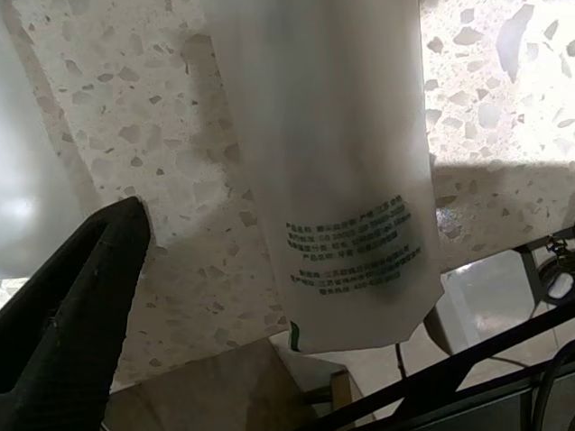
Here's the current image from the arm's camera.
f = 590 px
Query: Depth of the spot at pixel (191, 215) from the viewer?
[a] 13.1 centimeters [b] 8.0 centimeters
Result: a
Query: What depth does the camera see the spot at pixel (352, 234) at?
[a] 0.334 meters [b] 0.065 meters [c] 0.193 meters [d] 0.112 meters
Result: d
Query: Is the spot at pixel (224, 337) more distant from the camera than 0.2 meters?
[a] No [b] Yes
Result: a
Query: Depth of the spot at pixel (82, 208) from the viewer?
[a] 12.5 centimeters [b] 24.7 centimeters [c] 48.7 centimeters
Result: a
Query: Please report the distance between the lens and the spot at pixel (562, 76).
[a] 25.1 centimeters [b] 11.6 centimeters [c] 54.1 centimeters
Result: b
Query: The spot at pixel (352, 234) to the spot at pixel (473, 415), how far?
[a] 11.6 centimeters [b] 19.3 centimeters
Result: b
